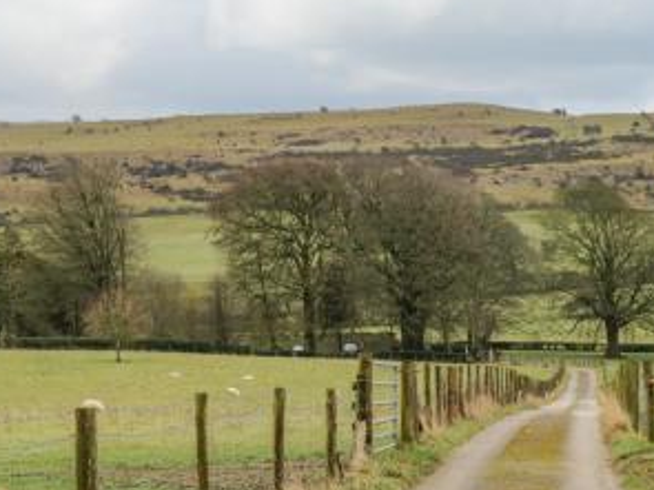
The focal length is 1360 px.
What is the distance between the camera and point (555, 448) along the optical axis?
30.4 meters

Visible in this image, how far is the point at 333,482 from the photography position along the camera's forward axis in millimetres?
18957

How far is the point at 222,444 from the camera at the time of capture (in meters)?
33.5

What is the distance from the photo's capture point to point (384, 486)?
67.8 ft

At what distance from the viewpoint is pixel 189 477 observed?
25904 mm

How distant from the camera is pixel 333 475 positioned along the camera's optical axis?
63.2 ft

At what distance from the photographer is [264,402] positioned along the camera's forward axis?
53.2m

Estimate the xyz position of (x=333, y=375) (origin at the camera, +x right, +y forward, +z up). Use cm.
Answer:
(34, 7118, -691)

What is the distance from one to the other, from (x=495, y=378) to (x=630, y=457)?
27.5 m

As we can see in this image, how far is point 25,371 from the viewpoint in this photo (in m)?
73.1

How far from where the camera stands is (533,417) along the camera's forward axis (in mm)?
45196

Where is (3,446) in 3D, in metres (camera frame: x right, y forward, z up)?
(-8.21, 33.74, -5.11)

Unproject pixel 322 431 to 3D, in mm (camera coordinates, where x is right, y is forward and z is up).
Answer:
(-122, 36517, -5055)
